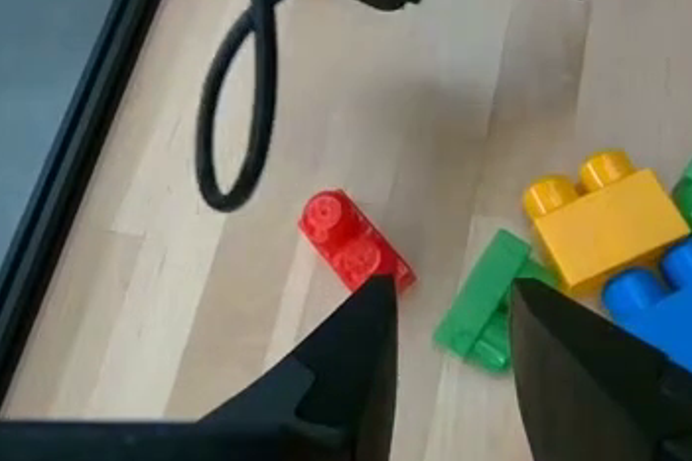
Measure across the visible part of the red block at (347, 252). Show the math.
True size ≈ 2.9 cm
Endpoints: (332, 266), (375, 229)
Size in the image = sqrt((375 - 332)^2 + (266 - 229)^2) = 57 px
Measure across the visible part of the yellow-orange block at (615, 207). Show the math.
True size ≈ 6.4 cm
Endpoints: (545, 249), (657, 184)
Size in the image = sqrt((657 - 545)^2 + (249 - 184)^2) = 129 px
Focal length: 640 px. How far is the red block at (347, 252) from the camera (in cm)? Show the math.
Depth = focal length * true size / size in the image = 640 * 2.9 / 57 = 32.6 cm
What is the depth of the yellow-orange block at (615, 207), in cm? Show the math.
Depth = focal length * true size / size in the image = 640 * 6.4 / 129 = 31.8 cm
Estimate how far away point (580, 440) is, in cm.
7.4
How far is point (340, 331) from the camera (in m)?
0.082
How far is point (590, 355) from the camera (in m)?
0.075
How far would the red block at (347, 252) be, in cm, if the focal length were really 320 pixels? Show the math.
Depth = focal length * true size / size in the image = 320 * 2.9 / 57 = 16.3 cm
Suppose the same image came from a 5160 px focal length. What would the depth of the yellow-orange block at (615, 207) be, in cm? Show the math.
Depth = focal length * true size / size in the image = 5160 * 6.4 / 129 = 256.0 cm
